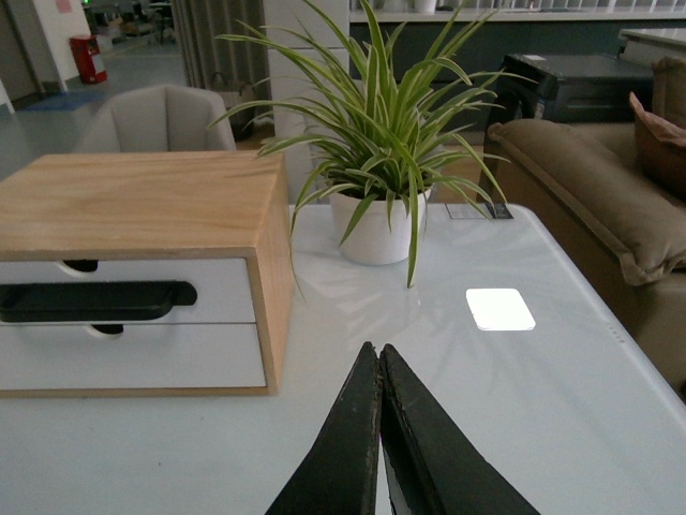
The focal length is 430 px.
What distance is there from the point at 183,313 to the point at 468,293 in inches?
17.47

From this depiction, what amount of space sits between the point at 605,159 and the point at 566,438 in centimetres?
111.9

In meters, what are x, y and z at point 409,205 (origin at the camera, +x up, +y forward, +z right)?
(0.085, 0.638, 0.099)

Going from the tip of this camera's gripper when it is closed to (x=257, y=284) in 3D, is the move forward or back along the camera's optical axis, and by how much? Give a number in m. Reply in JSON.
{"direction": "forward", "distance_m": 0.311}

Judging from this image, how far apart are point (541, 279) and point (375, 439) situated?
2.381ft

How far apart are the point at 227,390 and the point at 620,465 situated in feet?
1.424

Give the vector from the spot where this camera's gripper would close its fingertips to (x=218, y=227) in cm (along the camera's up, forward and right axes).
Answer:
(5.7, 32.0, -13.1)

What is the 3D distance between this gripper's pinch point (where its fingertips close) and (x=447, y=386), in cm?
46.4

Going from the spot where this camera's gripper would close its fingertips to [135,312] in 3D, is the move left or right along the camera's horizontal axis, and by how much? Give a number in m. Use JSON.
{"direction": "left", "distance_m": 0.200}

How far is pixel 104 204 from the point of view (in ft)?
1.540

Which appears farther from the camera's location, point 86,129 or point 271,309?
point 86,129

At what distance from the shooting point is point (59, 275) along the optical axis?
0.407 meters

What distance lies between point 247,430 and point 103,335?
0.185 metres

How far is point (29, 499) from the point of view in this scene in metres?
0.416

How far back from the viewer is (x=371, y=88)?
1.942 ft

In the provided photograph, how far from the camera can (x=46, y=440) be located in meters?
0.463

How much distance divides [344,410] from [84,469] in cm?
48.9

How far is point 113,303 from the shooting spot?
396 millimetres

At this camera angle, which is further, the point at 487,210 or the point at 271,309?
the point at 487,210

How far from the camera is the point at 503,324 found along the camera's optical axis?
62.3 cm

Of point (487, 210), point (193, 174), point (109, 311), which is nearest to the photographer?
point (109, 311)

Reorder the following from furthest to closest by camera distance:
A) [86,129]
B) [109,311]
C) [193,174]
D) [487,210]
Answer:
[86,129] → [487,210] → [193,174] → [109,311]

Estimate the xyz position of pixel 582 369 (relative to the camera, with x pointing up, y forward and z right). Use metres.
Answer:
(-0.139, 0.550, 0.311)

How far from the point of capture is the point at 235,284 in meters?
0.412

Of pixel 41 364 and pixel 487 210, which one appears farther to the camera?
pixel 487 210

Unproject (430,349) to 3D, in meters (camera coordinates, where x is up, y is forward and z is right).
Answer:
(-0.118, 0.583, 0.119)

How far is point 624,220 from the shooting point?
3.390 ft
